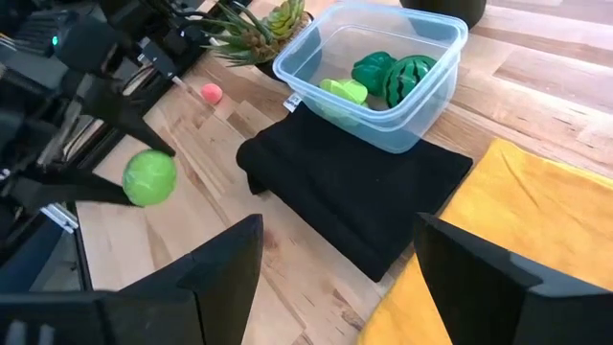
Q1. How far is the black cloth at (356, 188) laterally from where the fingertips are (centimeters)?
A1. 3.4 cm to the right

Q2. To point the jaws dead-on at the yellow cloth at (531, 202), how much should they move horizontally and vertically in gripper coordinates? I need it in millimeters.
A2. 163 mm to the right; 53 mm down

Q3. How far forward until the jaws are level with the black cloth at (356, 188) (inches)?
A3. 7.8 in

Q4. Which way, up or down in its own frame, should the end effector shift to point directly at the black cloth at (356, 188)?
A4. down

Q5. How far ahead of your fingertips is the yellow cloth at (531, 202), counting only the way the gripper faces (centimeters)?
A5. 12.6 cm

